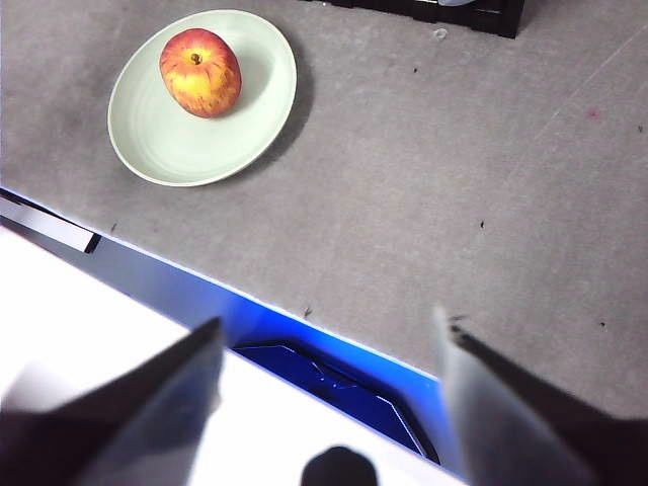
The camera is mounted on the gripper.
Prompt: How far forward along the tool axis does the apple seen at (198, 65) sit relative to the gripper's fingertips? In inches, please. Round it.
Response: Approximately 13 in

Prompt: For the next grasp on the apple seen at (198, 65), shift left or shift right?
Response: Left

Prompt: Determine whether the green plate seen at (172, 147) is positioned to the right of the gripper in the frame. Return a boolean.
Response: False

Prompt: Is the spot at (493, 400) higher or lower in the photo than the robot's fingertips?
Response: Lower

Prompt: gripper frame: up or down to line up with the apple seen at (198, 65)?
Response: Up

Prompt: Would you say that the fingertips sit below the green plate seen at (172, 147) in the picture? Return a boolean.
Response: True

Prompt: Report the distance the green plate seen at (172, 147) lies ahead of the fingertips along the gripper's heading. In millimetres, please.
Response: Approximately 347 mm

